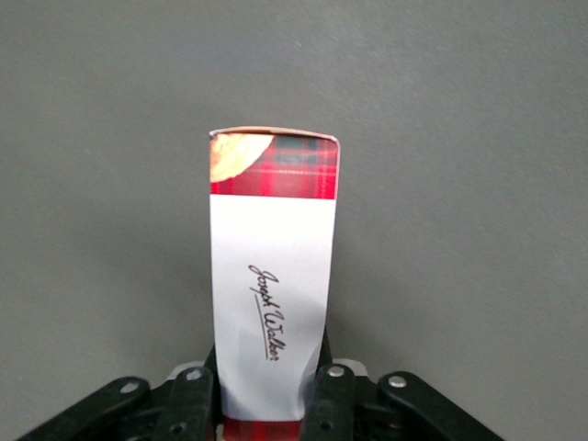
From the lens, pixel column 497, row 214 is about 18.7 cm away.
The segment joining pixel column 91, row 217 and pixel column 464, row 182 has a length of 20.6 cm.
Measured from the camera, pixel column 91, row 217 is 20.2 cm away.
A string stretched from pixel column 553, row 162 to pixel column 237, row 348 would measure 18.0 cm.
